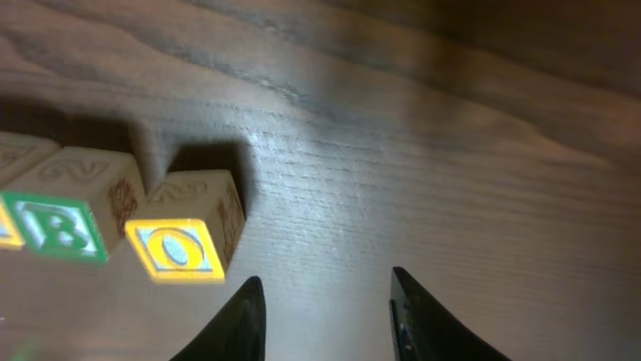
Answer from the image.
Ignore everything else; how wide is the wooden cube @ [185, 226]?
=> approximately 42 millimetres
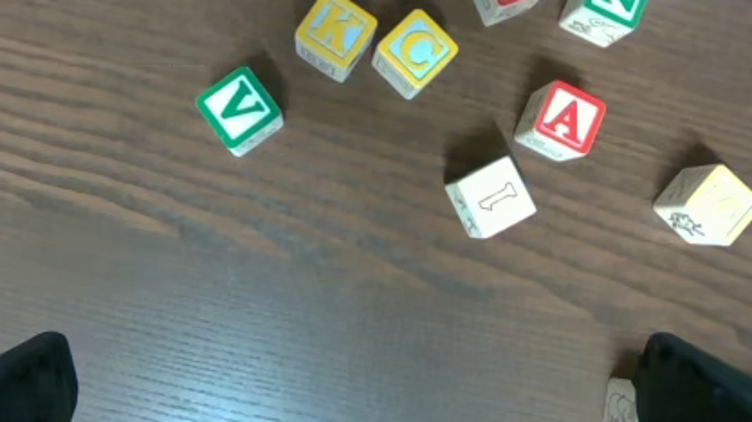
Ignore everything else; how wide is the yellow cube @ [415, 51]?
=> approximately 37 millimetres
